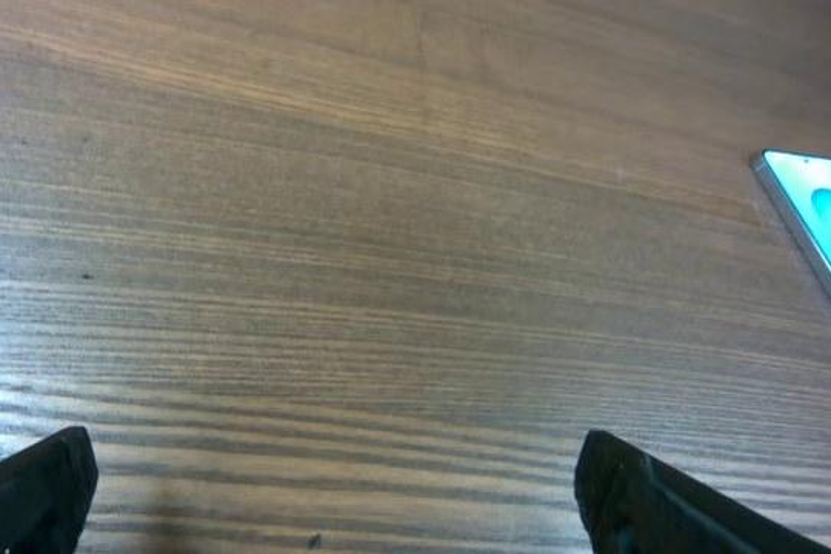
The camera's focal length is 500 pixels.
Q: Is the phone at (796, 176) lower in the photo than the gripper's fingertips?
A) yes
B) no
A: B) no
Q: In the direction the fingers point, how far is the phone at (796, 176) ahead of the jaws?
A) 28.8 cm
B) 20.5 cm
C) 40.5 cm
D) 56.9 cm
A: B) 20.5 cm
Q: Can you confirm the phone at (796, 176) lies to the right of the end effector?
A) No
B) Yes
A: B) Yes
